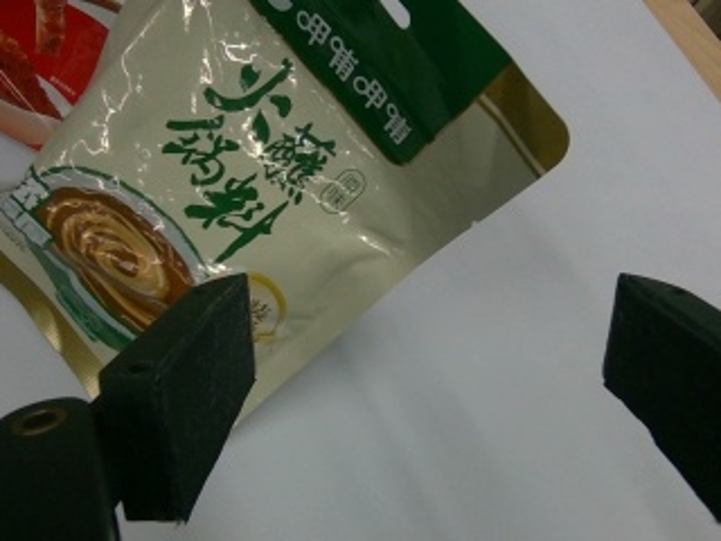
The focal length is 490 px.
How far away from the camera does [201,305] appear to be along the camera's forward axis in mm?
83

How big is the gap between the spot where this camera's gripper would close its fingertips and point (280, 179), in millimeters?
75

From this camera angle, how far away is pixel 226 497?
0.170 meters

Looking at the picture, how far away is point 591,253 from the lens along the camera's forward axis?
9.54 inches

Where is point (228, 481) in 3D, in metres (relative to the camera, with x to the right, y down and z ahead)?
(-0.045, 0.073, 0.172)

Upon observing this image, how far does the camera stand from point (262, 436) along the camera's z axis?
0.179m

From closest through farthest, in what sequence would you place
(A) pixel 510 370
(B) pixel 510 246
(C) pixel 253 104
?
(C) pixel 253 104 < (A) pixel 510 370 < (B) pixel 510 246

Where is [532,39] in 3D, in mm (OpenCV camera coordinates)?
(106, -142, 292)

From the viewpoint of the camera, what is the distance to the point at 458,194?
0.154 m

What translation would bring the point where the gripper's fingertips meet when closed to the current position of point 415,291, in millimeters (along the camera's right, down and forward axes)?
(9, 3, 102)

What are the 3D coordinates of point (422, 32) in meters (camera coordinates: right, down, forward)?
(0.017, -0.066, 0.135)

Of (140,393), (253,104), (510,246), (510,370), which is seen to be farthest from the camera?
(510,246)

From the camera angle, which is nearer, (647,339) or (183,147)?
(647,339)

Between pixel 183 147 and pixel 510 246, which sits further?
pixel 510 246

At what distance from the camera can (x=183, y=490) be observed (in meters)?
0.069

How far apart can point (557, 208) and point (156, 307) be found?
19.3 cm

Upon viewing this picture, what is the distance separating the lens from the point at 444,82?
0.139m

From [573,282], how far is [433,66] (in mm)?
142

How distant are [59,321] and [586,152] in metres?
0.262

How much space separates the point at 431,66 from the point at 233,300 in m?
0.092

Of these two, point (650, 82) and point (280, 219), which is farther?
point (650, 82)

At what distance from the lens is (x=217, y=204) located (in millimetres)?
163

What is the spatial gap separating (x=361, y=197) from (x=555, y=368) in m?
0.122

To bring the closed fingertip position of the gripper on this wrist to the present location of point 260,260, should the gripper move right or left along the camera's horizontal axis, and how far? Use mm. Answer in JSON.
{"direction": "left", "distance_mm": 49}

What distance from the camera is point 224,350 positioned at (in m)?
0.084

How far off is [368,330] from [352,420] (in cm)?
3.6

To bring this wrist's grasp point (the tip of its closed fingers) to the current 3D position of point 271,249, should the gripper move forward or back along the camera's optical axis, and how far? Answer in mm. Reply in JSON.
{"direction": "forward", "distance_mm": 53}
